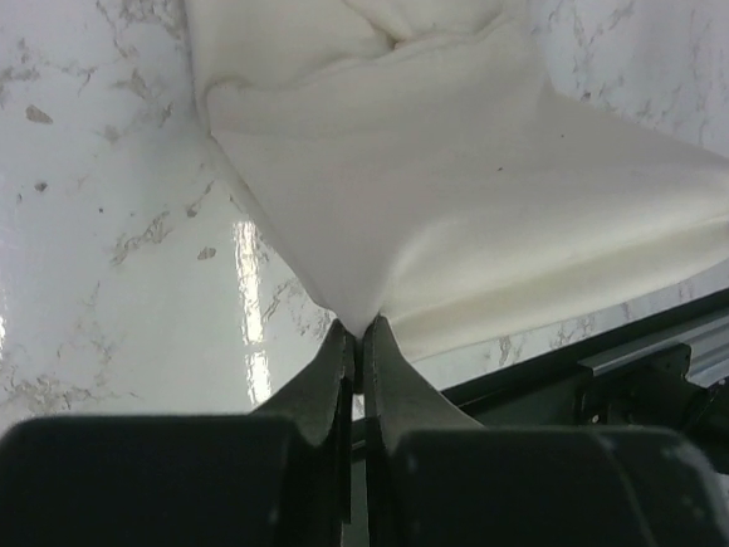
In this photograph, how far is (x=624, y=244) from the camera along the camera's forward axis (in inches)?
7.93

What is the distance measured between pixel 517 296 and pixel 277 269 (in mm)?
166

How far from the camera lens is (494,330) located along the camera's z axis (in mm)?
178

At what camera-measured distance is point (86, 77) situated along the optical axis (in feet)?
0.773

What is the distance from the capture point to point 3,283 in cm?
23.6

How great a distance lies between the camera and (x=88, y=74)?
0.236 metres

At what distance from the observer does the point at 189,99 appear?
0.857 ft

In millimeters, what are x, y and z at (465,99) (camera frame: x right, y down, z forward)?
(63, -109, 307)

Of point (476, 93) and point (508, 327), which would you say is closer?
point (508, 327)

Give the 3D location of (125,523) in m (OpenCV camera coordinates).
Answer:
(-0.015, 0.015, 0.030)

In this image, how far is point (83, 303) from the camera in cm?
25.6

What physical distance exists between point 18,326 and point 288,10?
220 mm

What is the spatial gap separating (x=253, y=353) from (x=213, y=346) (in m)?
0.026

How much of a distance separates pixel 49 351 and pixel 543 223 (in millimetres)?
248

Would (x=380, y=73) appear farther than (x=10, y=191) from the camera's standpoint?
Yes

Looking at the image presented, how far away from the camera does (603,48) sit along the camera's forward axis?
414mm

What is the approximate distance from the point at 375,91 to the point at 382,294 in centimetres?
18.4

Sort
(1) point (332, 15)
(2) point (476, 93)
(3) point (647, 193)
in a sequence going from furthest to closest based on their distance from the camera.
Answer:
(2) point (476, 93)
(1) point (332, 15)
(3) point (647, 193)

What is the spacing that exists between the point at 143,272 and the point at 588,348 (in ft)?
1.384

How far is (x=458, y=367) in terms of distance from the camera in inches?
15.88

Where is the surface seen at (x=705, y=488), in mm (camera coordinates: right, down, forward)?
(22, 14, 32)

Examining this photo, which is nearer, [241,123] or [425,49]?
[241,123]

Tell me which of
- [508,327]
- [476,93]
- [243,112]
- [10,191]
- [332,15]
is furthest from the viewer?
[476,93]
